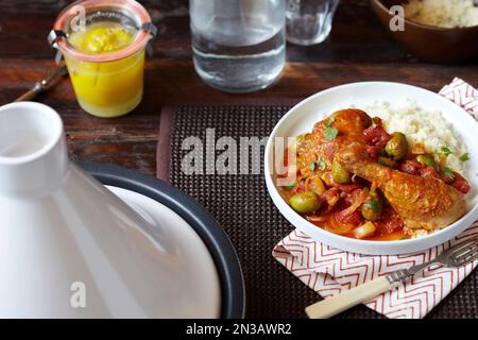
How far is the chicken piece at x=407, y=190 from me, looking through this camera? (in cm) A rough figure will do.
111 cm

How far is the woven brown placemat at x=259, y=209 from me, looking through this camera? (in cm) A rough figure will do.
118 cm

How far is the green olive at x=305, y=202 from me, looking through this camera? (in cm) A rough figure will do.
113 cm

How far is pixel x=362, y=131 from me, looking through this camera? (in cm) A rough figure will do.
119 cm

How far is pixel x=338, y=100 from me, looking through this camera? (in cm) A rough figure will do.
126 cm

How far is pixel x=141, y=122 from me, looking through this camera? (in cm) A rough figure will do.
128 cm

